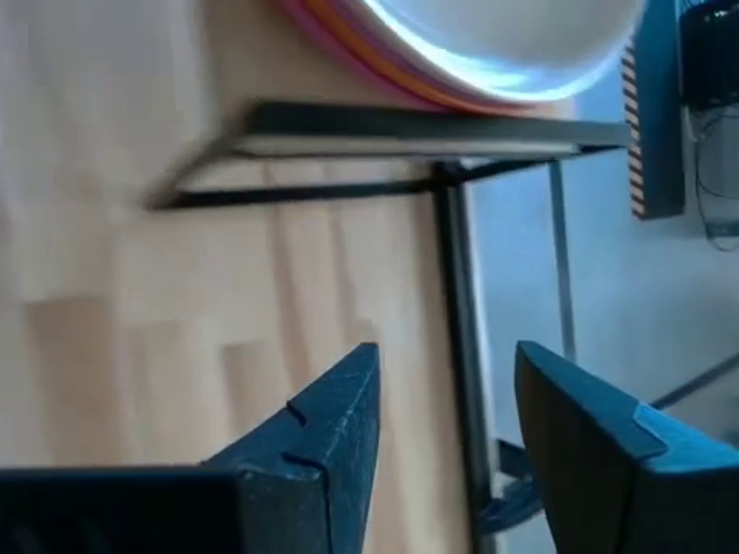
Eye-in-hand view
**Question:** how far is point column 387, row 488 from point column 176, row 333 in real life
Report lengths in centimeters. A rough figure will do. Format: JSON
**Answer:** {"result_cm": 20}

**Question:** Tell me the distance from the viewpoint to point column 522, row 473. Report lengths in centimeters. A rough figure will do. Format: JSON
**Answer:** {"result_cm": 46}

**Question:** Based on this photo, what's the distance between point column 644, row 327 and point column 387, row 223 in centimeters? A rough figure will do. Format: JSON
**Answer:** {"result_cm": 224}

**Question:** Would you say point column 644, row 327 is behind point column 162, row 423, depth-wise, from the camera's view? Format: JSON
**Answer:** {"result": true}

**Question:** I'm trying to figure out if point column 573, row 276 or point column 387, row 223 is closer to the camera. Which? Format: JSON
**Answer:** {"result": "point column 387, row 223"}

